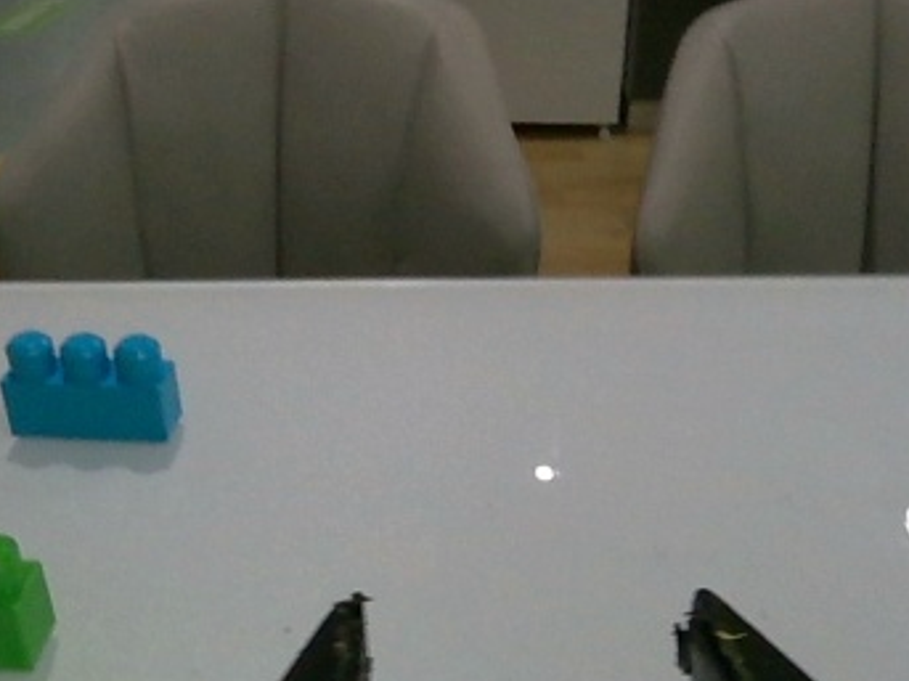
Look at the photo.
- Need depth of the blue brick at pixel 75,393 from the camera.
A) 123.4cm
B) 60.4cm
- B
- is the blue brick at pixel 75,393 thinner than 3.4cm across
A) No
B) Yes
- A
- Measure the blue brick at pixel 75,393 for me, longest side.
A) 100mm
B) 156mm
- A
